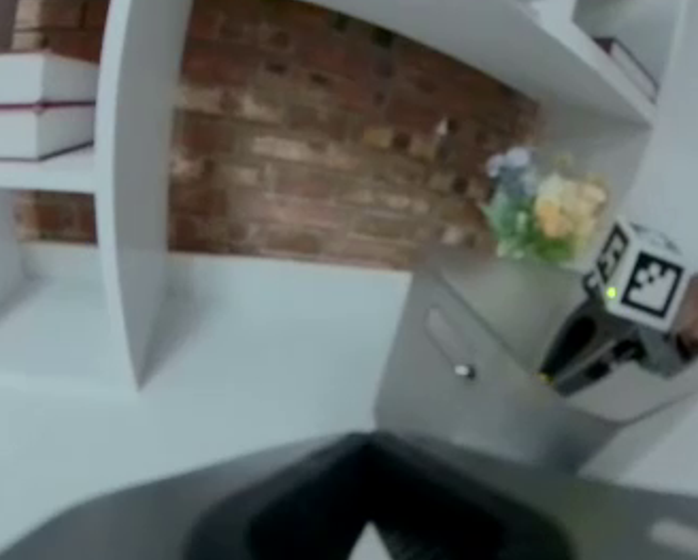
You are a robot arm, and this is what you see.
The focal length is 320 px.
1. quick q: the point at (x=507, y=73) farther from cam than the point at (x=543, y=452)? Answer yes or no.
Yes.
2. In this picture, how far from the camera is the point at (x=467, y=47)?
41.4 cm from the camera.
3. Quick one: depth of the point at (x=507, y=67)?
It's roughly 43.0 cm from the lens.
4. depth from camera for the point at (x=360, y=43)
It's 48.4 cm away.
5. Roughly how far is the point at (x=360, y=43) from the point at (x=507, y=67) in the actual scene?
My estimate is 25.3 cm.
6. Could you figure out which of the point at (x=135, y=209) and the point at (x=118, y=188) is farther away?
The point at (x=135, y=209) is farther.
